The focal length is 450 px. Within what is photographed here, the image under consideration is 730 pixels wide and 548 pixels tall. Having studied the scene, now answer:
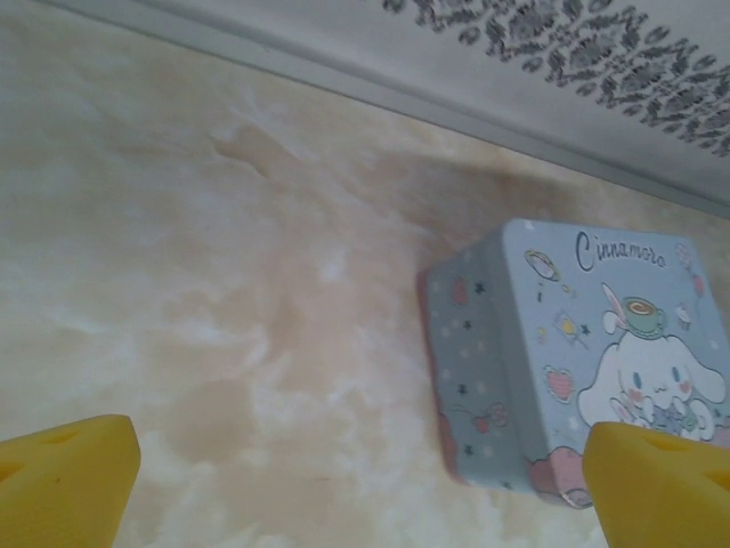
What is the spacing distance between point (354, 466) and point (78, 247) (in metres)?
0.16

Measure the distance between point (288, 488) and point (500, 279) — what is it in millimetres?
137

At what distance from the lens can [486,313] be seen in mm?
217

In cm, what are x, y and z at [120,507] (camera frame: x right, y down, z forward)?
(-4.8, 4.6, 8.9)

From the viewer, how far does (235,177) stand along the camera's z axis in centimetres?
23.9

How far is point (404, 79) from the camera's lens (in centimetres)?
32.2

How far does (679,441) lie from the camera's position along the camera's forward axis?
81 millimetres

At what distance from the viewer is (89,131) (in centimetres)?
21.1

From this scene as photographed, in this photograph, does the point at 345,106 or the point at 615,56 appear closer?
the point at 345,106

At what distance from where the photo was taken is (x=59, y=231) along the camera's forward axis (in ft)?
0.63

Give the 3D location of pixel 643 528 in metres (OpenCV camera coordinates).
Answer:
(0.049, 0.043, 0.076)

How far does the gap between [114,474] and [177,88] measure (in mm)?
212

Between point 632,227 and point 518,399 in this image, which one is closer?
point 518,399

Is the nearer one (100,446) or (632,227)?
(100,446)

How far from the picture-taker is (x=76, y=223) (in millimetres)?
197

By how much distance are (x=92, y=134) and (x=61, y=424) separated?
132 mm

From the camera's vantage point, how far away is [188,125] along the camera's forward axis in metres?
0.23
